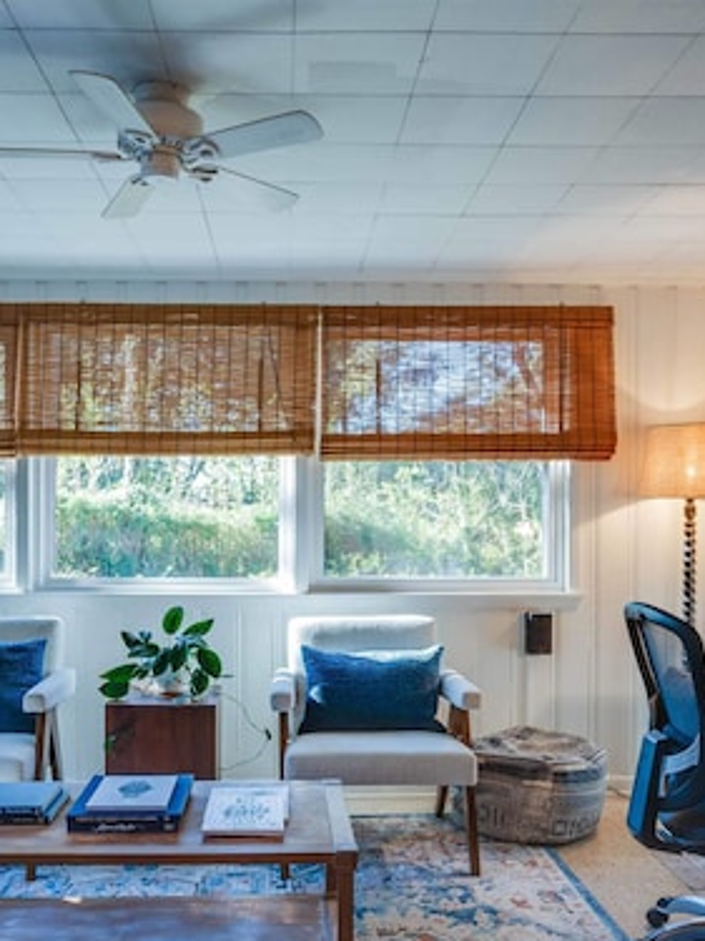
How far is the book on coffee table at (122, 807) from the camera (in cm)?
216.4
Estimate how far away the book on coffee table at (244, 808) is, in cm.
223.0
